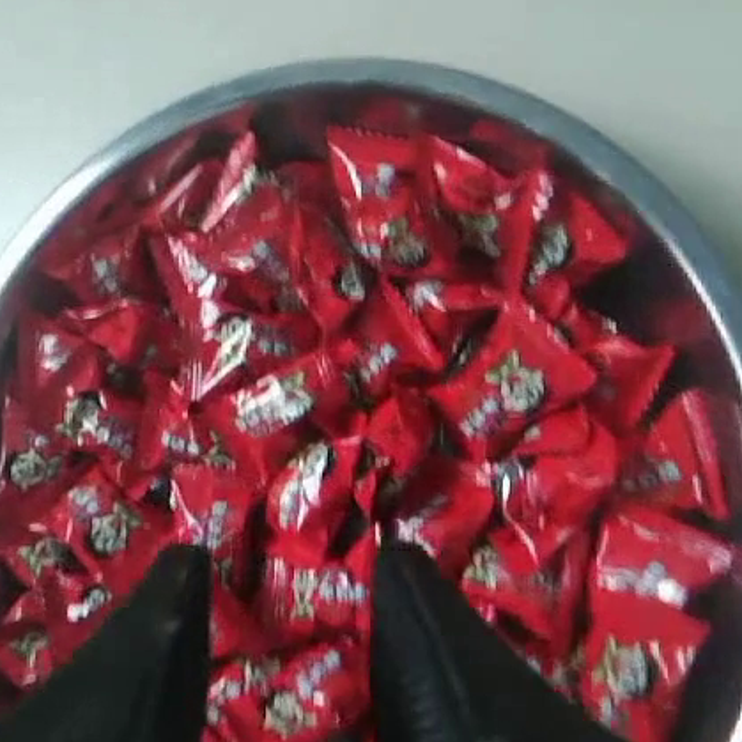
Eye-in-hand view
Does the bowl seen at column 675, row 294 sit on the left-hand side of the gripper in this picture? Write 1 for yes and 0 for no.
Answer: 0
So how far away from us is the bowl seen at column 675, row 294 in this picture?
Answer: Approx. 0.20 meters
